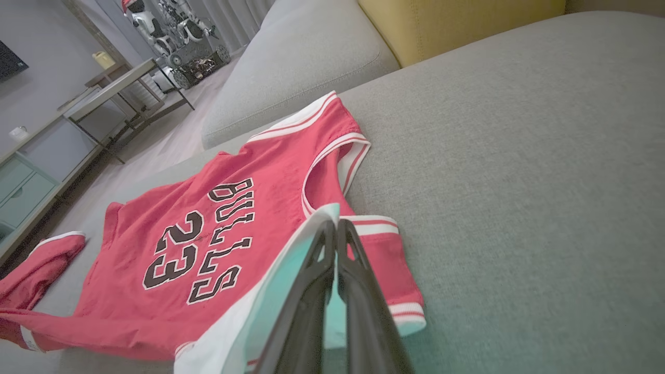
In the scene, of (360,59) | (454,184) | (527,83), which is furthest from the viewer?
(360,59)

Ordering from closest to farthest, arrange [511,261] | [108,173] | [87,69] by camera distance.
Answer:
[511,261] < [108,173] < [87,69]

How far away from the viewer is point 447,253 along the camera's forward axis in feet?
0.61

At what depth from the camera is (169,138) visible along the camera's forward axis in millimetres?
1957

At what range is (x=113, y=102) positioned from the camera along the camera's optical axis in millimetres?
2396

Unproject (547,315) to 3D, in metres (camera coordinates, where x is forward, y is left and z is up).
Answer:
(0.146, -0.127, -0.063)

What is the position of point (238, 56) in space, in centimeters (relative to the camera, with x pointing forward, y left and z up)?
(303.5, 113.3, 182.6)

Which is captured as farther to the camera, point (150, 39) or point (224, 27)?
point (224, 27)

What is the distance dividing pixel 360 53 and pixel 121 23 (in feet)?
13.46

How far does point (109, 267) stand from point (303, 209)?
0.28m

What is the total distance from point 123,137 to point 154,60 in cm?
91.2

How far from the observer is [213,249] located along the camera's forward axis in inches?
10.75

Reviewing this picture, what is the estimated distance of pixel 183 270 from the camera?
27.7cm

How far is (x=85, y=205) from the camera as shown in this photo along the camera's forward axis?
176.3cm

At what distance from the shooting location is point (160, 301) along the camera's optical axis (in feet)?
0.86

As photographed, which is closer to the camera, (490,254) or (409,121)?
(490,254)

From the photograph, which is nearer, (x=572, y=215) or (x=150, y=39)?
(x=572, y=215)

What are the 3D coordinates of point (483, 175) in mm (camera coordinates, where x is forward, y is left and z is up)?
(211, -126, 27)

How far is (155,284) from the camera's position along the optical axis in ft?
0.93

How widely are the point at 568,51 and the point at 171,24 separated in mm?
3822

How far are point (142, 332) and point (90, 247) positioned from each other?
13.11 inches

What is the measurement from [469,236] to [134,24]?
13.593ft

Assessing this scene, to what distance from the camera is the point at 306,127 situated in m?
0.33
